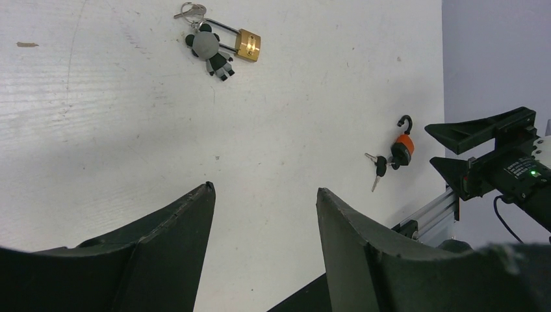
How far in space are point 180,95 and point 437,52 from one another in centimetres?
57.2

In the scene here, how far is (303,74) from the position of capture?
1.254 feet

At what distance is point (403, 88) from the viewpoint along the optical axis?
0.532 m

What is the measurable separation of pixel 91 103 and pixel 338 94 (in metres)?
0.321

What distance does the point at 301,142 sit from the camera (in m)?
0.391

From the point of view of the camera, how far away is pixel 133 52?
25.9cm

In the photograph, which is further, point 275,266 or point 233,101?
point 275,266

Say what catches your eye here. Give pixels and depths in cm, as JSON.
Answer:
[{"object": "grey bear charm", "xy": [209, 49], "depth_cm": 28.2}, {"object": "brass padlock", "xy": [248, 44], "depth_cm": 31.4}]

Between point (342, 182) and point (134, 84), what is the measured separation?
32.3 cm

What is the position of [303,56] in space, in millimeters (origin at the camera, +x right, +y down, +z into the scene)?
(40, -140, 380)

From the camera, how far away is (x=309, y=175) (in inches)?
15.95

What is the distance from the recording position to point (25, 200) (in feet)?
0.730

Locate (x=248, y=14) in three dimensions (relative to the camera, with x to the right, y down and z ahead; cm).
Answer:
(-2.9, -16.8, 32.5)

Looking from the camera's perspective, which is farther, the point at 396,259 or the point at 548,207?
the point at 548,207

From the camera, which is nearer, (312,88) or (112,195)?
(112,195)

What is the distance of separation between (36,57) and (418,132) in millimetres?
606

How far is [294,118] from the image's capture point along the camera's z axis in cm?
38.0

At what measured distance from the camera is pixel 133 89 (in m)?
0.261
